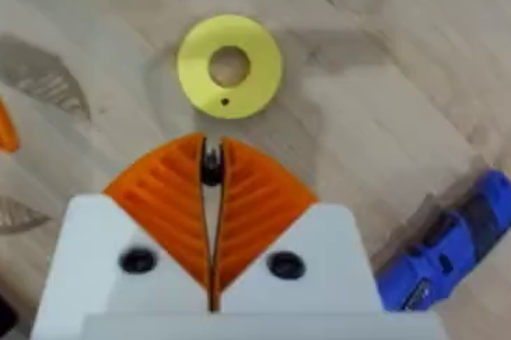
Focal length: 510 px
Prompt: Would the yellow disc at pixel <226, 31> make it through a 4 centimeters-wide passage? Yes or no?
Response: No.

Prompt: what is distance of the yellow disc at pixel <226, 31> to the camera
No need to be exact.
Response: The yellow disc at pixel <226, 31> sits about 43 centimeters away.

